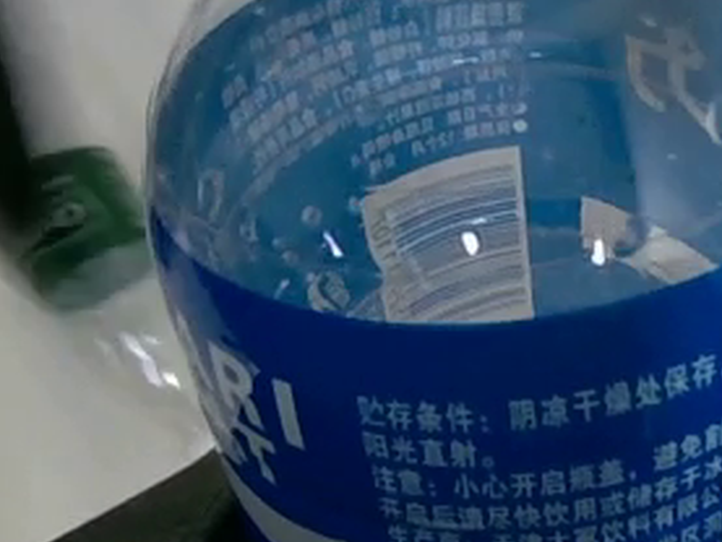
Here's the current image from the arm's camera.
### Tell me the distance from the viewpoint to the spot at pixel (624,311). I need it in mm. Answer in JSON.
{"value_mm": 65}

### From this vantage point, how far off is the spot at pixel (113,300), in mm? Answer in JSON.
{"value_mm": 545}

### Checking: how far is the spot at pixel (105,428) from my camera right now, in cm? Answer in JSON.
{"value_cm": 52.9}

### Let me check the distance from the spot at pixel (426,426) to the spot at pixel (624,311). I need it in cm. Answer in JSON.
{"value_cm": 1.6}

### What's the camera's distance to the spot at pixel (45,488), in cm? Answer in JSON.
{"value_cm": 52.2}

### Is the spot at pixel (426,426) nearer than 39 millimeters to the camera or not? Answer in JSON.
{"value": false}

